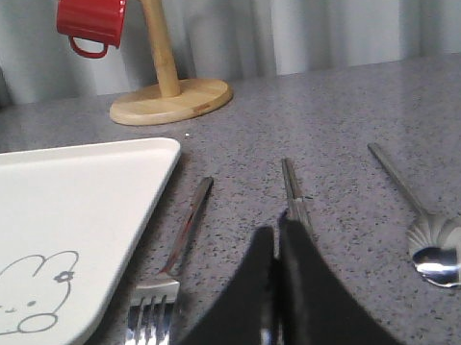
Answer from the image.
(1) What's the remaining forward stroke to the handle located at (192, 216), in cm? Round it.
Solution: Roughly 19 cm.
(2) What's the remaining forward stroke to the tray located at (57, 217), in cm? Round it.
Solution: Roughly 21 cm.
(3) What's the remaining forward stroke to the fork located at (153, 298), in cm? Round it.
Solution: Roughly 10 cm.
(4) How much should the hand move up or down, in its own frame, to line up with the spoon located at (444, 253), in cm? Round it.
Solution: Down: 8 cm.
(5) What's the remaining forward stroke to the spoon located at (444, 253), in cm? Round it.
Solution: Roughly 12 cm.
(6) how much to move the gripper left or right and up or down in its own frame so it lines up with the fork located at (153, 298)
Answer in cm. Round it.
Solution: Left: 6 cm / down: 9 cm.
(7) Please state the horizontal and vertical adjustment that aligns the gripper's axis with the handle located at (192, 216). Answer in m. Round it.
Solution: Left: 0.06 m / down: 0.10 m.
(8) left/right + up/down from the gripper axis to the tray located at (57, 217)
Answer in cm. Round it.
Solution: Left: 16 cm / down: 12 cm.
